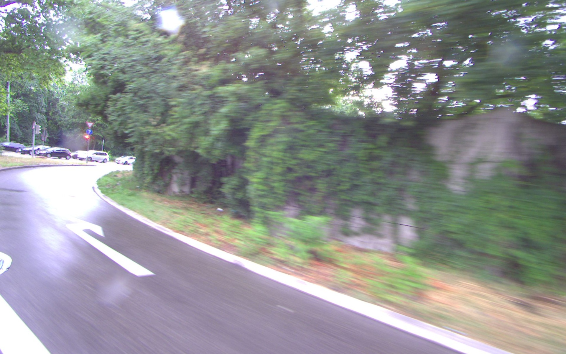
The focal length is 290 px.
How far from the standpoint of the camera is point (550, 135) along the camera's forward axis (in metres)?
5.93

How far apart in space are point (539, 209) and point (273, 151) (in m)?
5.30

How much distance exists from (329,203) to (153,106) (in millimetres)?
6435

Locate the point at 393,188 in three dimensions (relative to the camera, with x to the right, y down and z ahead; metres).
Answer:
(2.75, 0.10, 7.32)

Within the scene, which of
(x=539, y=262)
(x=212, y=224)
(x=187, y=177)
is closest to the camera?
(x=539, y=262)

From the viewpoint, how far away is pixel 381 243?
7495 millimetres

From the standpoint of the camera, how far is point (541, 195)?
5.44m

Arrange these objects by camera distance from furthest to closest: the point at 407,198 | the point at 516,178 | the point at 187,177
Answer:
1. the point at 187,177
2. the point at 407,198
3. the point at 516,178

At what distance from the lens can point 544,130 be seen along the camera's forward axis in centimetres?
592

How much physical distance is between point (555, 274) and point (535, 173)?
1.83m

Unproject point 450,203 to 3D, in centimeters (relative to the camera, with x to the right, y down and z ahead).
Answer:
(333, 35, 583)

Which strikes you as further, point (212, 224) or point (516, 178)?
point (212, 224)

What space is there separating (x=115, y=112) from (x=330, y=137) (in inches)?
366

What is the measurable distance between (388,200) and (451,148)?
70.4 inches

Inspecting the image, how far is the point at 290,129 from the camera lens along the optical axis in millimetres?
7152

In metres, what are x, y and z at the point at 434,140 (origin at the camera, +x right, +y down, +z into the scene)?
(3.56, -1.02, 6.91)

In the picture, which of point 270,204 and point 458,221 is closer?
point 458,221

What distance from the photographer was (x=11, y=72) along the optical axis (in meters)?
24.2

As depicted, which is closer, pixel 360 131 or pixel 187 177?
pixel 360 131

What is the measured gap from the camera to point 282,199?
7.12 m

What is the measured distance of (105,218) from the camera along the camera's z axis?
824cm

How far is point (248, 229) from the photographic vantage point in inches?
316

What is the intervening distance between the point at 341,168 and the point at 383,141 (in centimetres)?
122
